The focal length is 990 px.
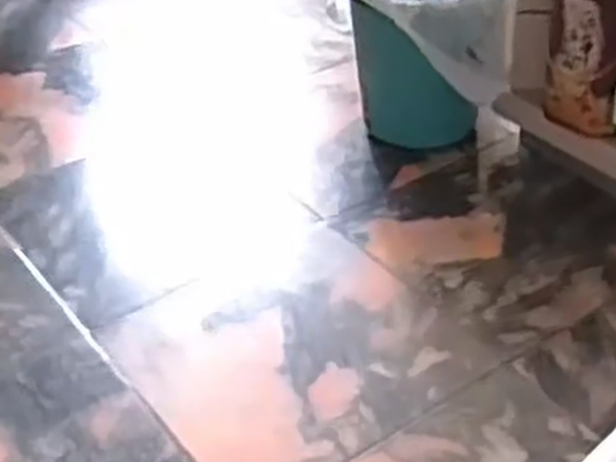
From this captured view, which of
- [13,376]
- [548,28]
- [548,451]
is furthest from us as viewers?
[548,28]

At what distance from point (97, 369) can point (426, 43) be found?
2.148ft

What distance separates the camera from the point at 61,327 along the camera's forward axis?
4.387ft

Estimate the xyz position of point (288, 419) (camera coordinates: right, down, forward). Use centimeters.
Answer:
(-2.3, 22.3, 116.4)

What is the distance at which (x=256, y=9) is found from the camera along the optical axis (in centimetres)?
212.8

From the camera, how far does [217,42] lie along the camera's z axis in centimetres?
207.0

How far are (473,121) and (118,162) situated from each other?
621mm

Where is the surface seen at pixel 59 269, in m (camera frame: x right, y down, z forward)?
(-0.351, 0.056, 1.432)

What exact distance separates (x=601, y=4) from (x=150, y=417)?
786mm

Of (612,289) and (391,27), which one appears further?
(391,27)

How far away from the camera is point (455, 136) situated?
5.142 ft

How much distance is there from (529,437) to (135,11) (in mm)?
1358

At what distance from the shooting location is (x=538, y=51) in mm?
1461

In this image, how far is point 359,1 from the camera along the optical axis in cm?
144.9

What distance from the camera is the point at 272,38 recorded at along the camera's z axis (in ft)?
6.76

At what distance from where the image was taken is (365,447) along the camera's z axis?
44.97 inches

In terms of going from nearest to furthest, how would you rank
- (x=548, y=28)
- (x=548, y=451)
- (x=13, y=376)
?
(x=548, y=451) < (x=13, y=376) < (x=548, y=28)

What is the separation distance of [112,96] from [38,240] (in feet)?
1.52

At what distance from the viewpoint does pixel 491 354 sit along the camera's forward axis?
124.2 centimetres

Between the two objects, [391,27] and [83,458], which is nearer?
[83,458]

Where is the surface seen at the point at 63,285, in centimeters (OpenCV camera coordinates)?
(-34.0, 7.8, 140.7)

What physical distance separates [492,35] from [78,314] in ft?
2.43

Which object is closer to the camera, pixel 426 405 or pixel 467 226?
pixel 426 405
